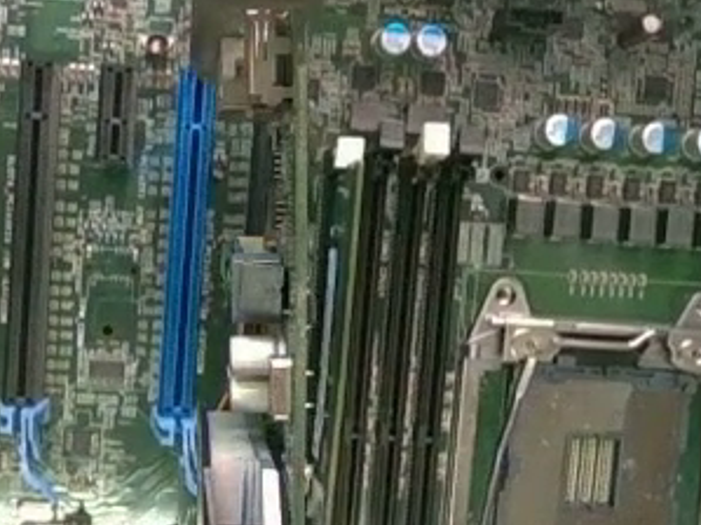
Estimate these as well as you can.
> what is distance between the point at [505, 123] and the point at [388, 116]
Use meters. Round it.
0.03 m
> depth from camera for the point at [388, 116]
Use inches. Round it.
10 in
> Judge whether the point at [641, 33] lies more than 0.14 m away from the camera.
yes
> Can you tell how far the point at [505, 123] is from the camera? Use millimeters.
259 mm
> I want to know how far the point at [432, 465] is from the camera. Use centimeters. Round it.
26 cm
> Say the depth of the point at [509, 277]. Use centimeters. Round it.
26 cm
